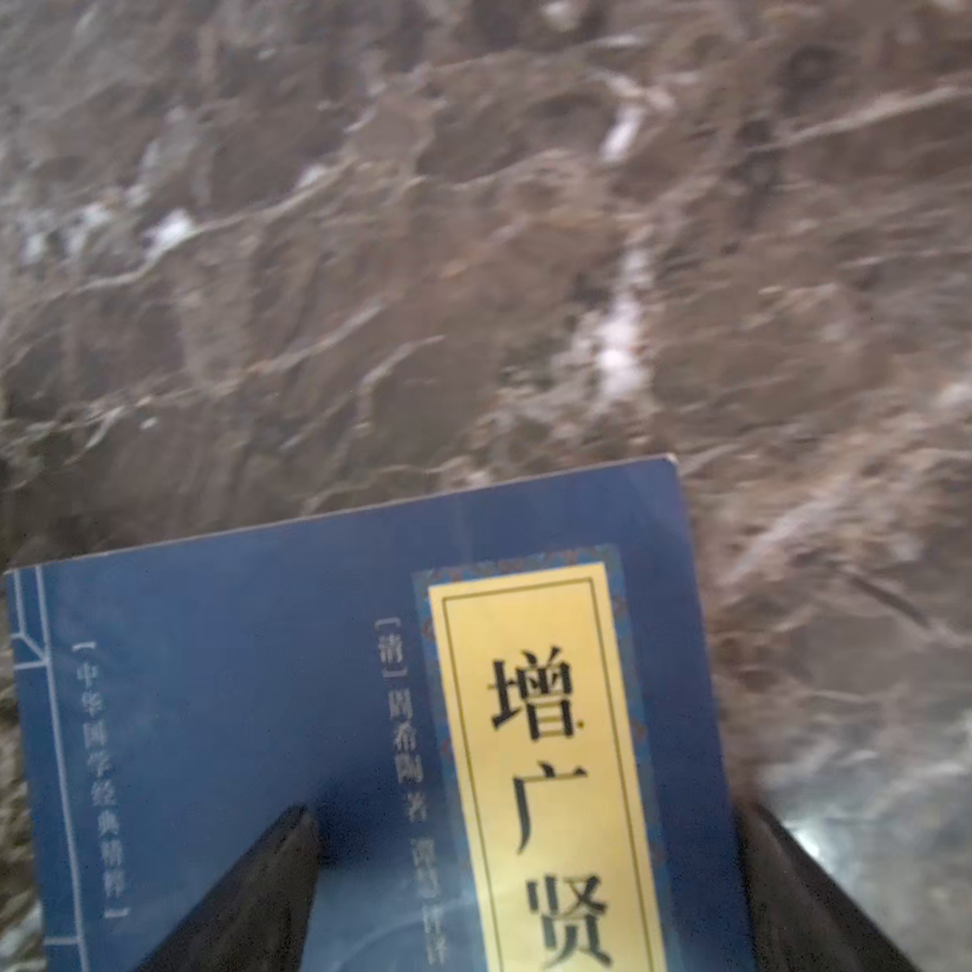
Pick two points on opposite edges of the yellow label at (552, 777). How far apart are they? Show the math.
Actual size ≈ 2.9 cm
Endpoints: (460, 792), (634, 764)
Apparent size = √((634 − 460)² + (792 − 764)²) = 176 px
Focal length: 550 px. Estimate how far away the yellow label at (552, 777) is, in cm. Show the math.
Depth = focal length × actual size / apparent size = 550 × 2.9 / 176 = 9.1 cm
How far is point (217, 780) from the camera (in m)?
0.098
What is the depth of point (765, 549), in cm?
10.0
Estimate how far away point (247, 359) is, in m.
0.113
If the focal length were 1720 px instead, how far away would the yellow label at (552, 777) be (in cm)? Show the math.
Depth = focal length × actual size / apparent size = 1720 × 2.9 / 176 = 28.3 cm
